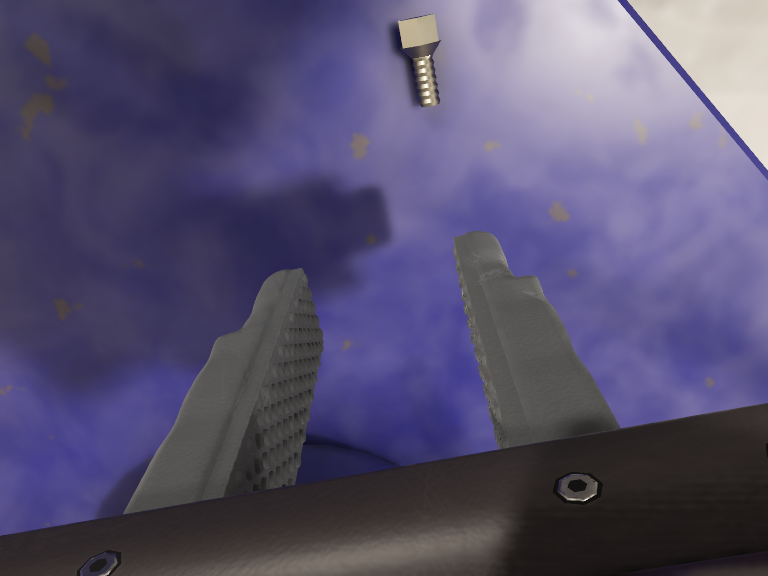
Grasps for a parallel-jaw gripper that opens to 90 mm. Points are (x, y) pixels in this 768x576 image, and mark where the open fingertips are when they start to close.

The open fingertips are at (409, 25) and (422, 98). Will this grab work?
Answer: No

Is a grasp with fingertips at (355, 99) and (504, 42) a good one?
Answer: Yes

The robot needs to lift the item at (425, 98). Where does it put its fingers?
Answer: [[378, 73], [473, 46]]

